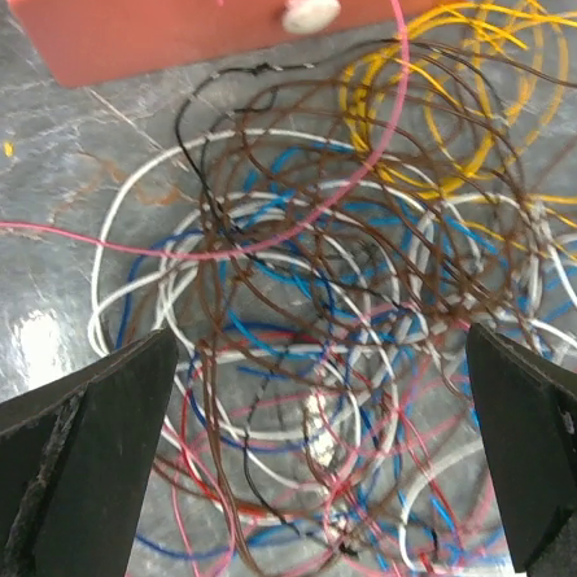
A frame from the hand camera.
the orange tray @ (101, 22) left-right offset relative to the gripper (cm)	6.6 left
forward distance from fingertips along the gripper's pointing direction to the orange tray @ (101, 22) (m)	0.074
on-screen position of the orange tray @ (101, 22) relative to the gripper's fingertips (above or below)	above
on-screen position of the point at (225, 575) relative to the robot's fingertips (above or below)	below
